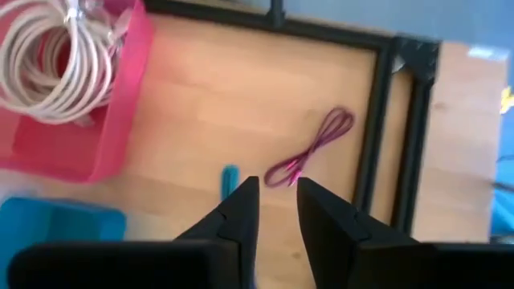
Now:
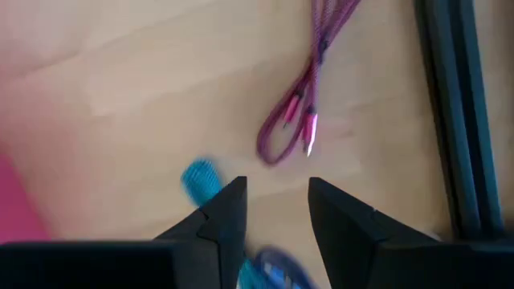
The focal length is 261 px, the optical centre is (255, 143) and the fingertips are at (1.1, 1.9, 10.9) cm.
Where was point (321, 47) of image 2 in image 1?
[316, 146]
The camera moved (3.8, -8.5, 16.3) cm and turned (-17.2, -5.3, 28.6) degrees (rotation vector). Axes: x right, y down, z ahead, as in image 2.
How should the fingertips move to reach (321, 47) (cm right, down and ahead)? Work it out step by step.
In image 1: (316, 146)
Lens distortion: small
Without the rotation = (316, 146) rotated by (17.2, 5.3, -28.6) degrees = (319, 28)
Shift in y = 28 - 47 = -19 px
Pixels from centre = 28 - 143 = -115 px
Depth = (focal length * move down - pixels from centre * move ahead) / shift = (261 * (-8.5) - (-115) * 16.3) / (-19) = (-2218.5 - (-1874.5)) / (-19) = -344 / (-19) = 18.1 cm
Right of the camera = (x - centre x) * depth / focal length = (321 - 255) * 18.1 / 261 = 4.6 cm
Down from the camera = (y - centre y) * depth / focal length = (47 - 143) * 18.1 / 261 = -6.7 cm
Offset = (right, down, depth) - fingertips = (4.6, -6.7, 18.1) - (1.1, 1.9, 10.9) = (3.5, -8.6, 7.2) cm
Between the fingers? no
